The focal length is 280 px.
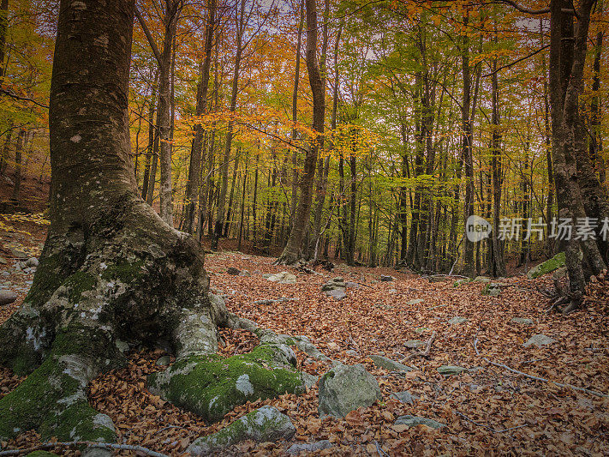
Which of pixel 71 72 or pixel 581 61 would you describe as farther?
pixel 581 61

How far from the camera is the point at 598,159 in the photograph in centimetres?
1029

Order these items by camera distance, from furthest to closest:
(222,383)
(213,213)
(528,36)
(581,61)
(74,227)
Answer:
(213,213), (528,36), (581,61), (74,227), (222,383)

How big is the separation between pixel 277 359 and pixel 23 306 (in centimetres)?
294

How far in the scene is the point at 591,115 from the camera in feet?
35.5

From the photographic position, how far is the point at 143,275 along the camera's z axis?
339 cm

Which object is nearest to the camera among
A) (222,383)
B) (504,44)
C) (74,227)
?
(222,383)

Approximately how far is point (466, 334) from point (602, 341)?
1859 mm

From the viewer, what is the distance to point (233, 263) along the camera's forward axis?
12142 mm

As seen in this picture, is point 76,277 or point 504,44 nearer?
point 76,277

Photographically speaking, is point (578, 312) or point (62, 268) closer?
point (62, 268)

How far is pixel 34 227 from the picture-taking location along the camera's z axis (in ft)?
50.0

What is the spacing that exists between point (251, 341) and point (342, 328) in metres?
2.19

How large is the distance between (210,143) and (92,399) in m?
17.1

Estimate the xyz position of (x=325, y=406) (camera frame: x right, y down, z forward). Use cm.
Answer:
(23, 184, 291)

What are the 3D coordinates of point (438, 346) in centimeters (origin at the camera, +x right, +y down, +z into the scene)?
(240, 211, 495)

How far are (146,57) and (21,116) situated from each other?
6047mm

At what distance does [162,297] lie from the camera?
3.60 meters

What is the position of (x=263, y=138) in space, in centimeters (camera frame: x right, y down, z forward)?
(-184, -409, 1287)

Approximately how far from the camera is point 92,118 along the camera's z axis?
3.64 m

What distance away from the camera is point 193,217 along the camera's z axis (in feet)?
37.8

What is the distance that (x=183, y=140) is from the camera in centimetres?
1587

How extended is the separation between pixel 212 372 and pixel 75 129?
3.39 m
